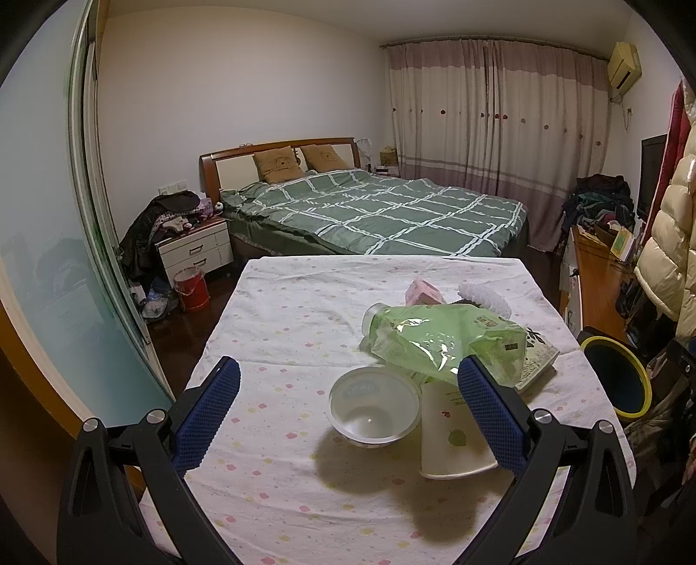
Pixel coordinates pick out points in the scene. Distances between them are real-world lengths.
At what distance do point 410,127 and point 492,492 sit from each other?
368.5cm

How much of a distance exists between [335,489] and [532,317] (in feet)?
1.407

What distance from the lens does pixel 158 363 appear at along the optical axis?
1216 millimetres

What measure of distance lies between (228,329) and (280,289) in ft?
0.442

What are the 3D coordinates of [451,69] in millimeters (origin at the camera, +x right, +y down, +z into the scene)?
(1284, -2621, 2232)

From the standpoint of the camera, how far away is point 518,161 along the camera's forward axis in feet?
7.456

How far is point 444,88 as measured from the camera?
2.430 m

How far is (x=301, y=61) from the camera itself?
208.5 cm

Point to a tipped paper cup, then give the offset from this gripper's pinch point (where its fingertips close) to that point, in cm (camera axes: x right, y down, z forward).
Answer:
[453,435], offset (8.4, 8.1, 4.1)

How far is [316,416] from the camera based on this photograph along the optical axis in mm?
274

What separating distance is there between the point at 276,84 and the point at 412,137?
6.059 ft

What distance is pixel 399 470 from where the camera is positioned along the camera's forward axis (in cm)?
21.3

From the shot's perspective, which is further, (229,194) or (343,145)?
(343,145)

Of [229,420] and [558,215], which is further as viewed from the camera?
[558,215]

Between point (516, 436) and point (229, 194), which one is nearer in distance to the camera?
point (516, 436)

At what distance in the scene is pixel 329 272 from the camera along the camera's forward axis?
21.22 inches

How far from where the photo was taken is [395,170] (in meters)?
3.350

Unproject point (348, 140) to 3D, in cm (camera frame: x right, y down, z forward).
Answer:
(3.6, -175.9, 288.9)
